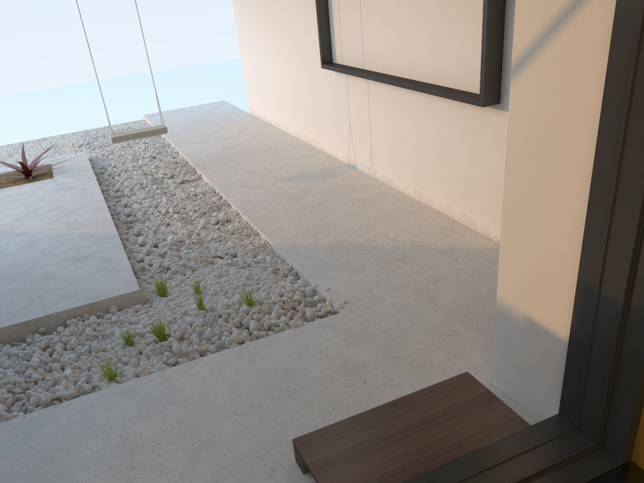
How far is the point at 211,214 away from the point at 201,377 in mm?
2050

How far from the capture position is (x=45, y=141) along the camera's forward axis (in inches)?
275

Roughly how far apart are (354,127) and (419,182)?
929 mm

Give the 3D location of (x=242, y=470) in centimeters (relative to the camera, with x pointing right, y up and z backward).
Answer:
(-27, -77, -190)

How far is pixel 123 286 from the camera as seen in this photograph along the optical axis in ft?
10.2

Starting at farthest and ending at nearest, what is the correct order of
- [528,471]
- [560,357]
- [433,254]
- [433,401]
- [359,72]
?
1. [359,72]
2. [433,254]
3. [433,401]
4. [560,357]
5. [528,471]

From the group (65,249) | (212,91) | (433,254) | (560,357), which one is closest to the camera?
(560,357)

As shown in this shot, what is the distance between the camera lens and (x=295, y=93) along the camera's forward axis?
5552mm

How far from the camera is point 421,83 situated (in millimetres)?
3537

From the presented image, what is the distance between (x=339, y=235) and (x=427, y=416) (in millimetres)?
1793

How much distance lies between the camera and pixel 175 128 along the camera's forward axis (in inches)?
264

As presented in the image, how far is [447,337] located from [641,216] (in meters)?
1.23

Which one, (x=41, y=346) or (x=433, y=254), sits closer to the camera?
(x=41, y=346)

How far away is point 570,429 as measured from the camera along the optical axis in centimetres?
174

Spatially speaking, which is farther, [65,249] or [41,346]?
[65,249]

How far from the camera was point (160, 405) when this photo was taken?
226 cm

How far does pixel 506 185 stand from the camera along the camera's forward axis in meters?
1.87

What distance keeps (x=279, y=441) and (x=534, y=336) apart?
946mm

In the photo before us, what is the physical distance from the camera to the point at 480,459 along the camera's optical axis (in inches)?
66.1

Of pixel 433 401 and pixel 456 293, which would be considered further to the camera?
pixel 456 293

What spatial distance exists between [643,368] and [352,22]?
333cm

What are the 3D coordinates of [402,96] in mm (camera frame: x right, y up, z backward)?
(520, 932, -3855)

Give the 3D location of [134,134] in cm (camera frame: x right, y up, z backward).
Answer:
(-155, 88, -491)
